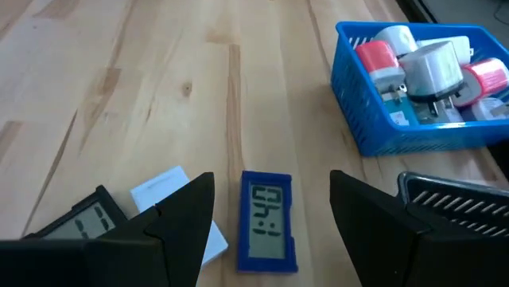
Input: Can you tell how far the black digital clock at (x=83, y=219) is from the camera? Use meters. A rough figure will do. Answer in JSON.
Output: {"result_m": 0.15}
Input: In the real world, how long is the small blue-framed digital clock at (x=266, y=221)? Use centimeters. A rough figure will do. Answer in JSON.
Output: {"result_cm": 6}
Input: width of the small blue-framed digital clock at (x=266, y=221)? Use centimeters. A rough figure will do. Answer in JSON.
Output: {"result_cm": 3}
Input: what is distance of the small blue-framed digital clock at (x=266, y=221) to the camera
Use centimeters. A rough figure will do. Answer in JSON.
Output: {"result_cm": 16}
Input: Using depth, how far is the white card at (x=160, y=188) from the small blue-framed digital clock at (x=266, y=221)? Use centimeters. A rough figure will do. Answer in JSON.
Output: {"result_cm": 7}
